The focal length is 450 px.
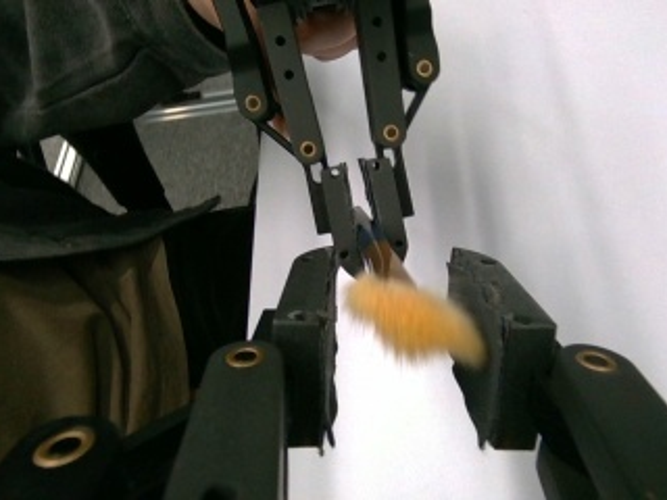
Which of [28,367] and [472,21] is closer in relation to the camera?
[28,367]

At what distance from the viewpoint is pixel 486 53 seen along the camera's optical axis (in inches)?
13.30

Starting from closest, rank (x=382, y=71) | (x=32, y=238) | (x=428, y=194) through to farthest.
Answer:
1. (x=382, y=71)
2. (x=428, y=194)
3. (x=32, y=238)

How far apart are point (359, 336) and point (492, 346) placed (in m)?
0.192

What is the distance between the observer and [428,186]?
298 millimetres

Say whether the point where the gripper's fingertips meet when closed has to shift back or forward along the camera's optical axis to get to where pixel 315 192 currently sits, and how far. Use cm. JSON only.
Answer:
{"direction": "forward", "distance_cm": 4.9}

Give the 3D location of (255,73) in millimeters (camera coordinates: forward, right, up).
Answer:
(152, -26, 59)

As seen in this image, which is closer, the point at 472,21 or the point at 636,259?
the point at 636,259

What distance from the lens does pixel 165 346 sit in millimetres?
388

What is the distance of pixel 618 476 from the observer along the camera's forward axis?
0.162 ft

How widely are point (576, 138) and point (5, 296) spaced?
40.3 centimetres

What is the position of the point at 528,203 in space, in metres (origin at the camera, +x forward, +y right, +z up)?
(0.278, 0.121, 0.029)

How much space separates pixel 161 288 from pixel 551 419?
1.300ft

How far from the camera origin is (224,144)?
1.189m

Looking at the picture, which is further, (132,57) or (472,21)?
(472,21)

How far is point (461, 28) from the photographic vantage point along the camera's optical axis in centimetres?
35.5

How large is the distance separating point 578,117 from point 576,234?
0.089m

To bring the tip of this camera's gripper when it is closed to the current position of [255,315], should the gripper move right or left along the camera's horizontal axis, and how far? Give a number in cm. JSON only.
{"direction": "left", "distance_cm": 6.0}

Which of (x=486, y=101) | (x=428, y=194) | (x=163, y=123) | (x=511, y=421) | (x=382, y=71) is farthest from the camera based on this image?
(x=163, y=123)

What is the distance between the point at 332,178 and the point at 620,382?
0.110 m

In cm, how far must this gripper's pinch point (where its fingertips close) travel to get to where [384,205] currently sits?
5.1

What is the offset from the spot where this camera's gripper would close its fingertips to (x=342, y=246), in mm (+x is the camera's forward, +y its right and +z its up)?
(44, -9, 8)

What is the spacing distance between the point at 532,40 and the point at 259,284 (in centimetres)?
27.0

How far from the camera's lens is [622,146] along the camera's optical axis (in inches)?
11.09

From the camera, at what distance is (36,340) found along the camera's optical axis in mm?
322

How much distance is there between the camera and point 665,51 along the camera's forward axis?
1.006ft

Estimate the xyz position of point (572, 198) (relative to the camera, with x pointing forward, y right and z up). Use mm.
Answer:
(273, 147, 31)
